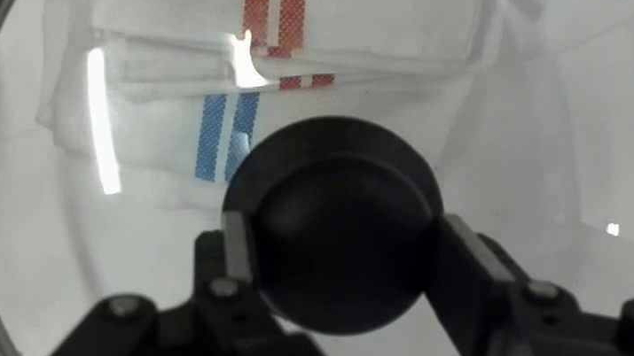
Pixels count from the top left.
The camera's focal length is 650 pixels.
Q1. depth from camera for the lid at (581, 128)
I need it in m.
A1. 0.328 m.

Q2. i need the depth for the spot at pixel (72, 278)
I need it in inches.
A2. 12.4 in.

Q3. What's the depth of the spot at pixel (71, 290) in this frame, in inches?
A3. 12.4 in.

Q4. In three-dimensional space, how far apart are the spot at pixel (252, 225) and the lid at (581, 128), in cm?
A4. 21.7 cm.

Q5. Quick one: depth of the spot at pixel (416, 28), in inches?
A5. 11.6 in.

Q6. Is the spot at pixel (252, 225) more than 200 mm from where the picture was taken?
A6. Nope.

